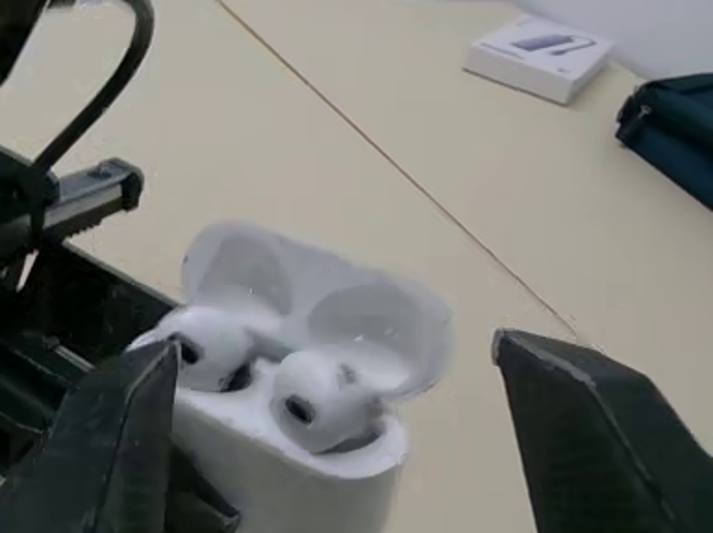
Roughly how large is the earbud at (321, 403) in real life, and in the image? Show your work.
Real size ≈ 1.7 cm
Edges: (281, 363), (358, 440)
Apparent size = √((358 - 281)² + (440 - 363)²) = 109 px
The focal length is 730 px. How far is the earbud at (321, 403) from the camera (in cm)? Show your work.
Depth = focal length × real size / apparent size = 730 × 1.7 / 109 = 11.4 cm
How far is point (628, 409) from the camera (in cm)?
7.3
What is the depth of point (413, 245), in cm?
40.9
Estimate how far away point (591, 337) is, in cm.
36.8
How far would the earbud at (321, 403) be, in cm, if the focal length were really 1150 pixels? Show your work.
Depth = focal length × real size / apparent size = 1150 × 1.7 / 109 = 17.9 cm
